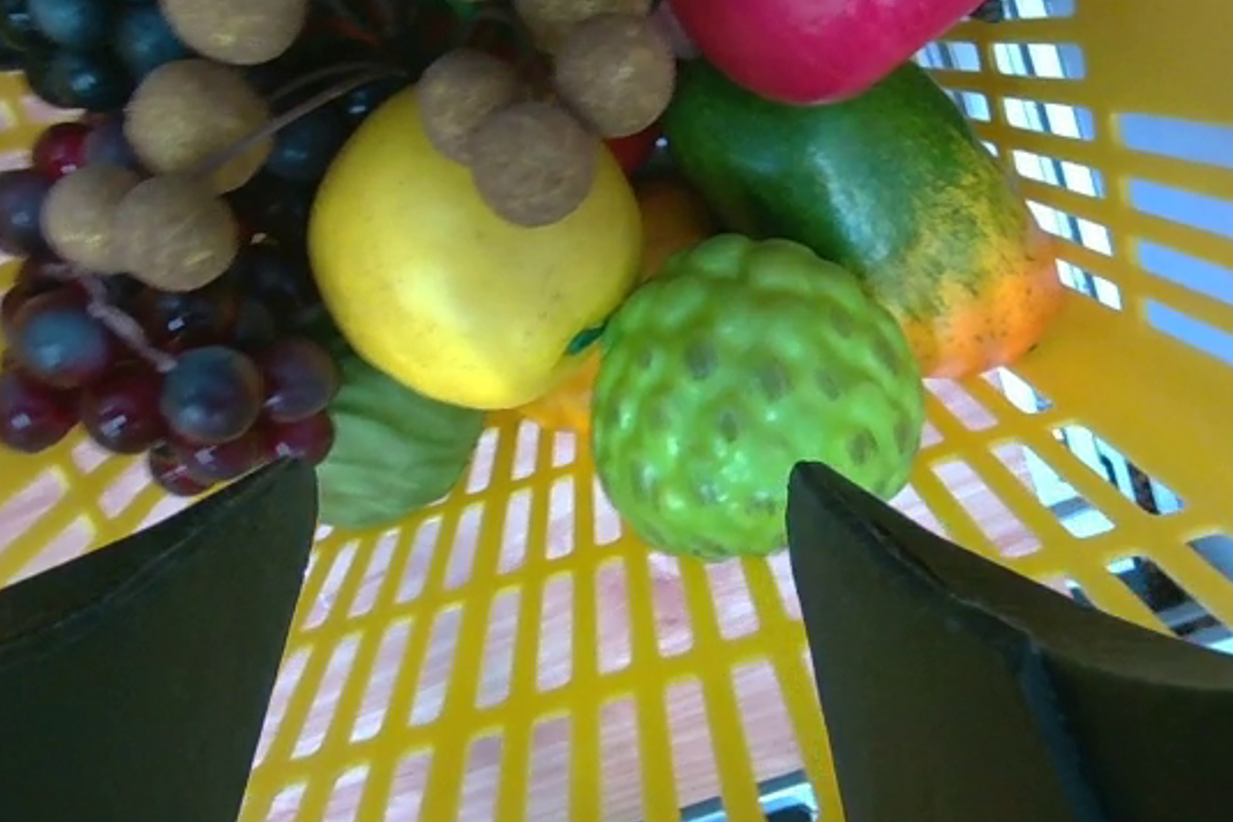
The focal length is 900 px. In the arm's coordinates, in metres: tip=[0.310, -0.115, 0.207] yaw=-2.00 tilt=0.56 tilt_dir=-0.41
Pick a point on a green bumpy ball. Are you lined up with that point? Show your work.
Green bumpy ball: pixel (756, 361)
Spot straight below the gripper: (563, 365)
Error right in the image ≈ 0.041 m
Error up in the image ≈ 0.009 m
Image right, in the arm's axes = (cos(yaw), sin(yaw)) = (cos(-2.00), sin(-2.00)) = (-0.416, -0.909)
Image up, in the arm's axes = (-sin(yaw), cos(yaw)) = (0.909, -0.416)
Move = error right × image right + error up × image up = 0.041 × (-0.416, -0.909) + 0.009 × (0.909, -0.416) = (-0.009, -0.041) m
Target = tip + move = (0.310, -0.115) + (-0.009, -0.041) = (0.301, -0.156) m
Length of the move = √((-0.009)² + (-0.041)²) = 0.042 m
Lined up (within 0.02 m)? 0.042 ≥ 0.02, so no
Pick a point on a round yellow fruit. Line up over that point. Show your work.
Round yellow fruit: pixel (467, 303)
Spot straight below the gripper: (563, 365)
Error right in the image ≈ -0.020 m
Error up in the image ≈ 0.017 m
Image right, in the arm's axes = (cos(yaw), sin(yaw)) = (cos(-2.00), sin(-2.00)) = (-0.416, -0.909)
Image up, in the arm's axes = (-sin(yaw), cos(yaw)) = (0.909, -0.416)
Move = error right × image right + error up × image up = -0.020 × (-0.416, -0.909) + 0.017 × (0.909, -0.416) = (0.024, 0.011) m
Target = tip + move = (0.310, -0.115) + (0.024, 0.011) = (0.334, -0.104) m
Length of the move = √(0.024² + 0.011²) = 0.026 m
Lined up already (within 0.02 m)? 0.026 ≥ 0.02, so no
